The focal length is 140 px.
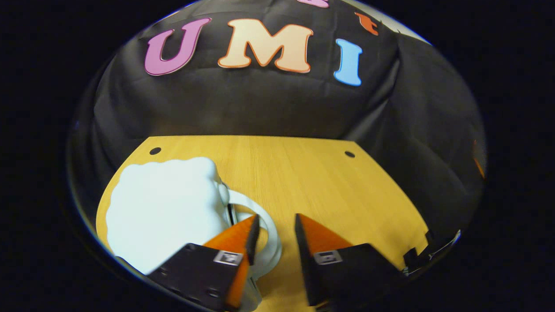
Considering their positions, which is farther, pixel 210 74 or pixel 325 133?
pixel 325 133

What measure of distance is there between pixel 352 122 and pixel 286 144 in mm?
384

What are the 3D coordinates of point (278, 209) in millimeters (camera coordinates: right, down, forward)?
(2, 145, 316)

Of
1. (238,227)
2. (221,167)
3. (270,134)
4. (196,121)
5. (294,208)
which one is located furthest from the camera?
(270,134)

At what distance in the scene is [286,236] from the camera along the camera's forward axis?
25.4 centimetres

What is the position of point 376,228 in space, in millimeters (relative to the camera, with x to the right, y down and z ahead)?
(276, 225, 267)

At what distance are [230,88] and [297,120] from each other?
32.6 centimetres

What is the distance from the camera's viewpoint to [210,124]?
1.780 feet

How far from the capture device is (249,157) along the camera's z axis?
48.0cm

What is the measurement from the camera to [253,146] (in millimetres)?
544

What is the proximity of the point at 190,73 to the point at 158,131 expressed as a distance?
352mm

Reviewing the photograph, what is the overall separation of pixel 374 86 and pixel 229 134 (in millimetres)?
789

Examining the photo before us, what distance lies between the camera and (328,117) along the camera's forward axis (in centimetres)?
62.1

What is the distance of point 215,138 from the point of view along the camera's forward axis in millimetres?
562

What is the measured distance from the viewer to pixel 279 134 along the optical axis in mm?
643

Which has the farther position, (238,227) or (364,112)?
(364,112)

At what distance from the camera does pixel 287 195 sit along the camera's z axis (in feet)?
1.17
